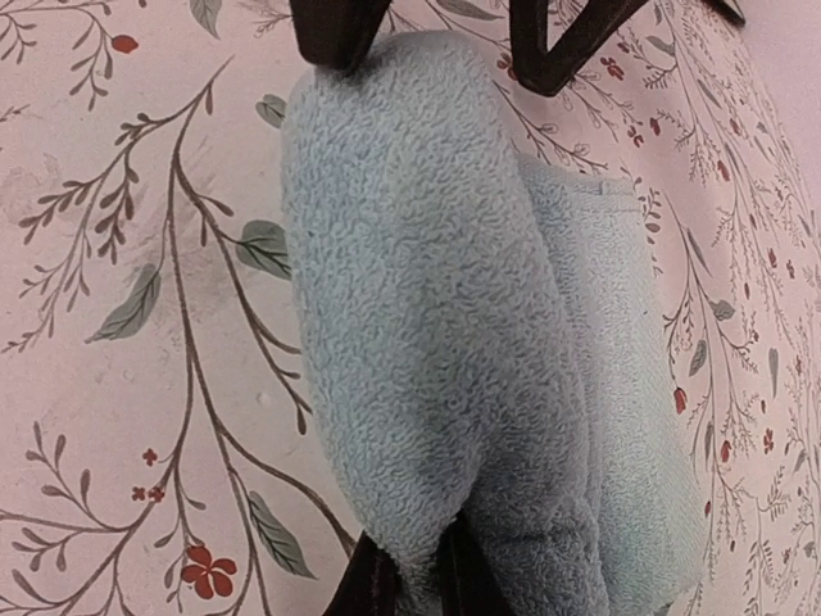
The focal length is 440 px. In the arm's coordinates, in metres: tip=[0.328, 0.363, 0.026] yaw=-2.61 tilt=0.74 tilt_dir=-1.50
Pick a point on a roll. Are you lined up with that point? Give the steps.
Roll: at (423, 334)
Where the gripper would land if lowered vertically: (418, 528)
Gap right in the image: about -0.007 m
Gap up in the image: about 0.044 m
Image right, in the arm's axes = (cos(yaw), sin(yaw)) = (cos(-2.61), sin(-2.61)) = (-0.862, -0.507)
Image up, in the arm's axes = (-sin(yaw), cos(yaw)) = (0.507, -0.862)
Move = gap right * image right + gap up * image up = -0.007 * (-0.862, -0.507) + 0.044 * (0.507, -0.862) = (0.028, -0.034) m
New position = tip + move = (0.328, 0.363) + (0.028, -0.034) = (0.356, 0.329) m
Distance to move = sqrt(0.028^2 + (-0.034)^2) = 0.044 m
Lined up (within 0.02 m)? 0.044 >= 0.02, so no
